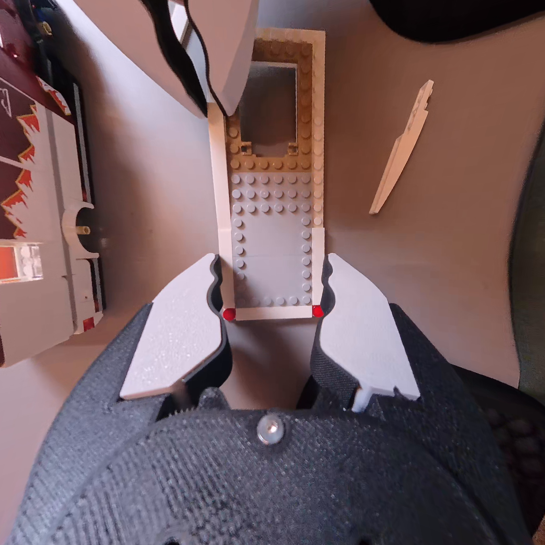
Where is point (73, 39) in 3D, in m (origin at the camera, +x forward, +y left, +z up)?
(0.129, 0.112, 0.132)

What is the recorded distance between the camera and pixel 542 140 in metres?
0.146

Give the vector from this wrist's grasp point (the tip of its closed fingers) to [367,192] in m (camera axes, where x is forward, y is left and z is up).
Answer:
(0.002, -0.061, 0.042)

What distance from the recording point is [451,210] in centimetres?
14.9

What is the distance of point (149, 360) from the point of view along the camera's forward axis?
0.068 m

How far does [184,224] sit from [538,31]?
247mm

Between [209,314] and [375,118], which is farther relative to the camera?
[375,118]

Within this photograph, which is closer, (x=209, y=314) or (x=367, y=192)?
(x=209, y=314)

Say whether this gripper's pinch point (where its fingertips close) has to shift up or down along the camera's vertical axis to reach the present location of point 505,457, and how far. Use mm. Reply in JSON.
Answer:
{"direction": "down", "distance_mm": 127}

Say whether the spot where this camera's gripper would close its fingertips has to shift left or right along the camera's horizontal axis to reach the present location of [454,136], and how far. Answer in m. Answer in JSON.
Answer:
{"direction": "right", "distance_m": 0.116}

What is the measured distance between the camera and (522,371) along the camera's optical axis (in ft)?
0.531

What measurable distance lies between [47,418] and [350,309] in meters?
0.204

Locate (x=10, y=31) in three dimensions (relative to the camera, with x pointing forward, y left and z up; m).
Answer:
(0.100, 0.115, 0.106)

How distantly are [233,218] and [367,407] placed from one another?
0.112m

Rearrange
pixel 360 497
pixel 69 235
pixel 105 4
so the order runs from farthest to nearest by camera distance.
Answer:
pixel 69 235 → pixel 105 4 → pixel 360 497

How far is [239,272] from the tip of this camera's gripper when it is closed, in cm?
2.2

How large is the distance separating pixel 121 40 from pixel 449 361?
245 mm

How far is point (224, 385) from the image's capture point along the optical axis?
154 millimetres

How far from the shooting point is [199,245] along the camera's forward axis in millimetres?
144

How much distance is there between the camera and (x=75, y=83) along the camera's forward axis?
0.127 meters

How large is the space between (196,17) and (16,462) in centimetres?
26.6

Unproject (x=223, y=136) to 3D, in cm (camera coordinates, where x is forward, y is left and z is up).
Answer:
(12.3, 2.6, 7.3)

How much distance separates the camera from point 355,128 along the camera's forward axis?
14.2 centimetres

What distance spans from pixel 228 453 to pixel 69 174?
0.152 m

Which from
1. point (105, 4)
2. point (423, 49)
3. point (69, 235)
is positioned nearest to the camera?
point (105, 4)

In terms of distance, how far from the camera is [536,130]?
14.6 cm
